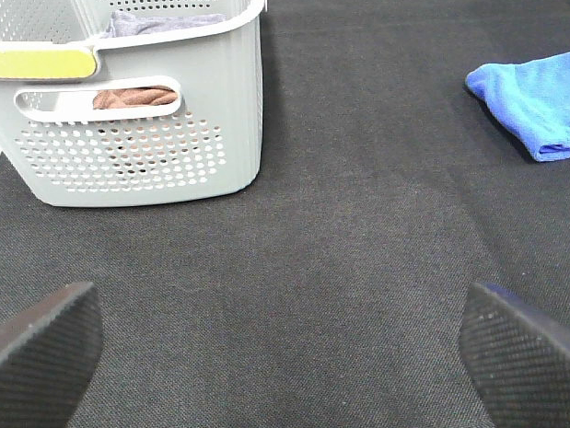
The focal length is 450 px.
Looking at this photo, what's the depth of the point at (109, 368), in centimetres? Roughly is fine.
~36 centimetres
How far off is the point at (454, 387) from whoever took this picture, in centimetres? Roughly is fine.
~34 centimetres
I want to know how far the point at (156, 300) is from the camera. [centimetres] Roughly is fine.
~39 centimetres
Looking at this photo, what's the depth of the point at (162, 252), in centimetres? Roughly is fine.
~42 centimetres
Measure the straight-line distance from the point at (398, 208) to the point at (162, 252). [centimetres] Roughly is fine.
~23 centimetres
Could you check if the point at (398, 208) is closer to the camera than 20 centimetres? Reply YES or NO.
NO
